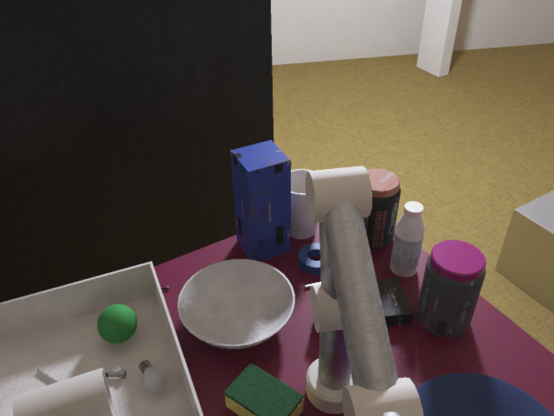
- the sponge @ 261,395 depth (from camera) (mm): 719
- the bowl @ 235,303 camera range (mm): 892
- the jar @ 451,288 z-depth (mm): 767
